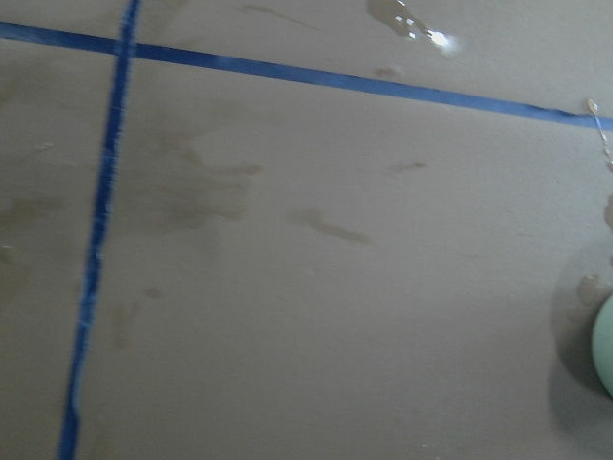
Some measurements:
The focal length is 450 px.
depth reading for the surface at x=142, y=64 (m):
0.30
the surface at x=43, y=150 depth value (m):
0.28
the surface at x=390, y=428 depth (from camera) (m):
0.31
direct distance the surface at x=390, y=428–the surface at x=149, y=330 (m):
0.17
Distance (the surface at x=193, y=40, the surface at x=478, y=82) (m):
0.21
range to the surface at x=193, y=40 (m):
0.30
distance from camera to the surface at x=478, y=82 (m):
0.33
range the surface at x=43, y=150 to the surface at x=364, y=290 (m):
0.23
